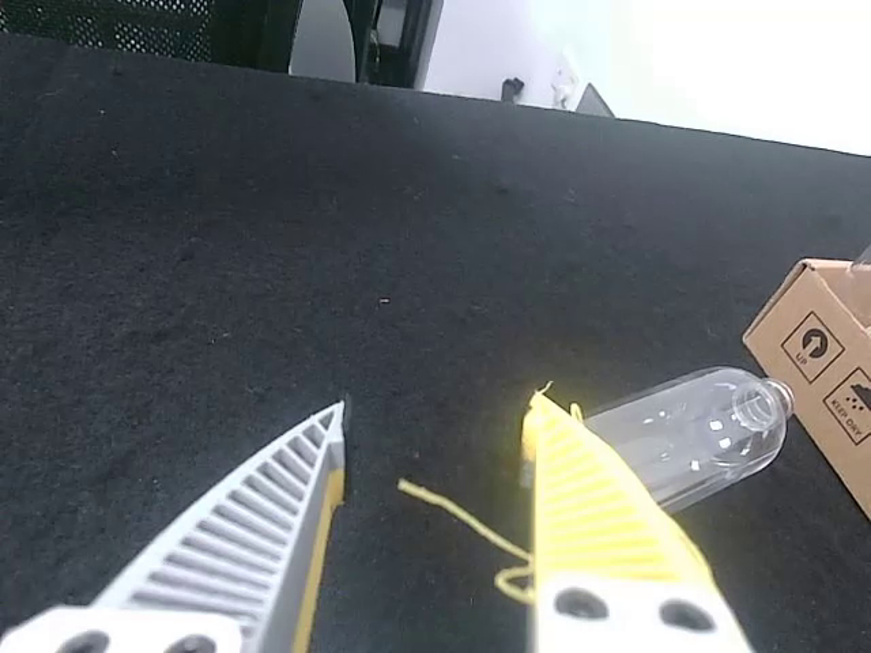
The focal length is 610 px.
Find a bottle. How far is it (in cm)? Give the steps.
Position in the image: (700, 431)
Opposite edges: (674, 380), (727, 486)
Size in pixels = √((727 - 674)² + (486 - 380)²) = 119 px
Physical size ≈ 4.6 cm
Distance = focal length × physical size / size in pixels = 610 × 4.6 / 119 = 23.6 cm
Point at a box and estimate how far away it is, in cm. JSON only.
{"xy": [806, 339], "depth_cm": 26.9}
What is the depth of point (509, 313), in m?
0.284
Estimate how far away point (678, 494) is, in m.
0.227
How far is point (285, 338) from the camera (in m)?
0.244
